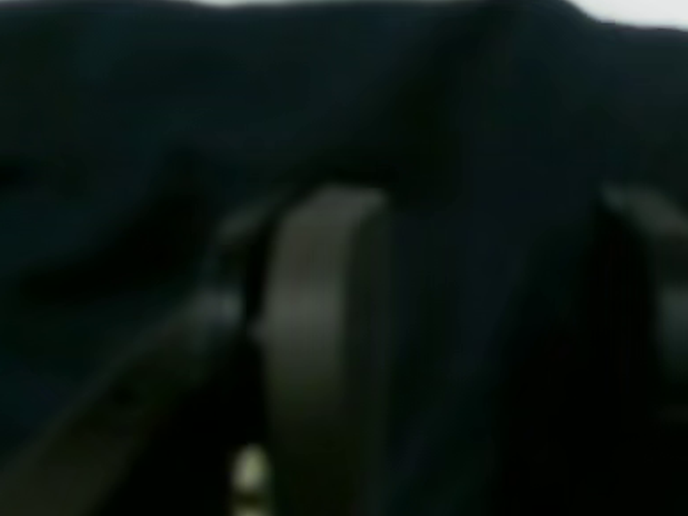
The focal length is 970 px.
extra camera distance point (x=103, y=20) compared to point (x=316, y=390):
68 millimeters
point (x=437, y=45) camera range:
141 millimeters
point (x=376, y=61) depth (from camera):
143 millimeters
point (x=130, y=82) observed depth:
155 millimeters
